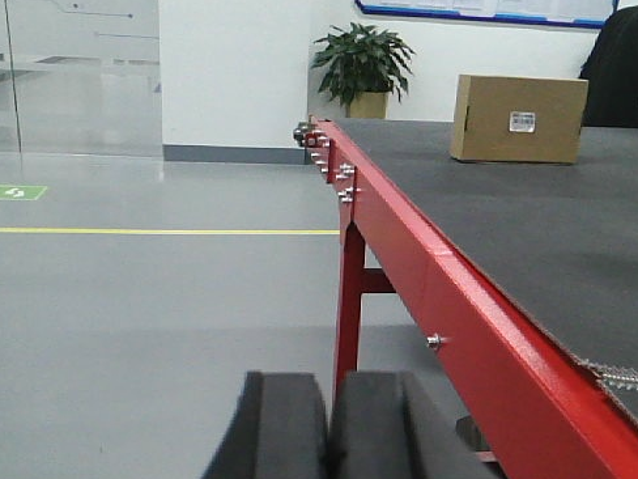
Prompt: Identify whichever of pixel <509, 166> and pixel <262, 384> lies farther from the camera.
Response: pixel <509, 166>

Prompt: At which pixel can you see a long red steel-framed table, and how far away, in mm?
Response: <460, 305>, 616 mm

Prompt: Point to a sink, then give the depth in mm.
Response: I don't see a sink.

Prompt: Where in the image do you see a plain brown cardboard box, and how far from the camera (in mm)?
Response: <518, 118>, 1066 mm

Prompt: How far do you reckon pixel <102, 457> is from pixel <300, 342>? Roughly is fine.
Response: Looks like 739 mm.

